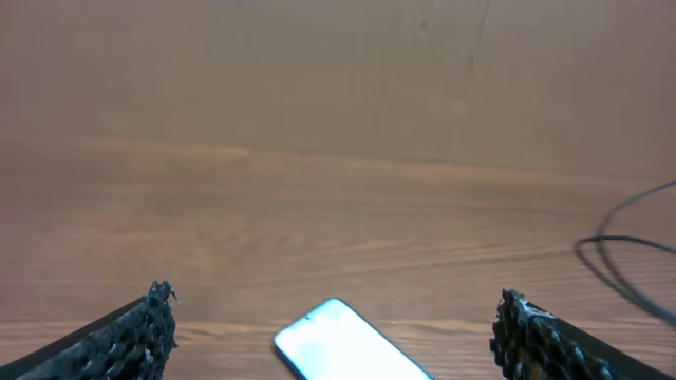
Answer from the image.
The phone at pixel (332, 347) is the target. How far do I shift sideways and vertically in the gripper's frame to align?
5mm left, then 161mm down

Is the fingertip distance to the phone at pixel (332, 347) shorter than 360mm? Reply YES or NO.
YES

